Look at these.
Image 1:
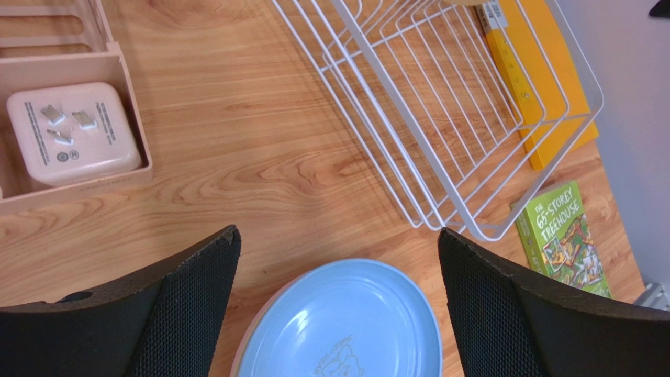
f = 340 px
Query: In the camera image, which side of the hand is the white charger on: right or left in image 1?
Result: Left
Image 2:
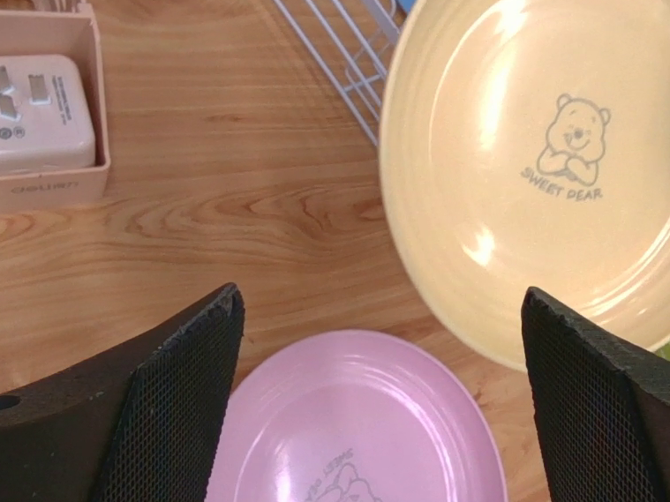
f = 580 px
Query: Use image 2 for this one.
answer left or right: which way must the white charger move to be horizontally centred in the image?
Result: Right
